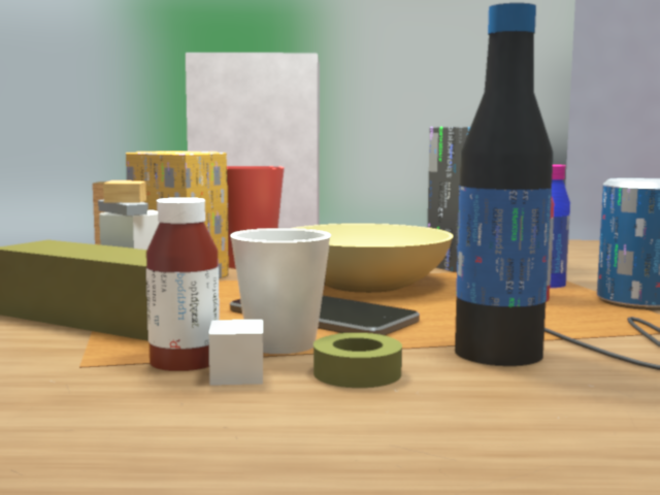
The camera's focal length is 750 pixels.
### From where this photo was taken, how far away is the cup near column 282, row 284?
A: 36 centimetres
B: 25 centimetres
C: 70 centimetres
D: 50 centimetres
D

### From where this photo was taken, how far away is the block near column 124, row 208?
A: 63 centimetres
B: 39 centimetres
A

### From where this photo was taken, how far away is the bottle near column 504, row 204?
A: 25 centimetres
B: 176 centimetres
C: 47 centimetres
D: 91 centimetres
C

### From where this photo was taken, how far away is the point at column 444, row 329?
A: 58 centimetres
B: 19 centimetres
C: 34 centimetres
A

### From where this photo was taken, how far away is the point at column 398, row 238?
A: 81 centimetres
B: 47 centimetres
A

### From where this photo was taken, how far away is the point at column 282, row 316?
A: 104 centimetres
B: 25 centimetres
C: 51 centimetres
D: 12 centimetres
C

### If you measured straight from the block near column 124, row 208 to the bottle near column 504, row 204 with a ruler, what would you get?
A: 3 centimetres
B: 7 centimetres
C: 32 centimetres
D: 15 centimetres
C

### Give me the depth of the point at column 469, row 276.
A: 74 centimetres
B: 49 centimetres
B

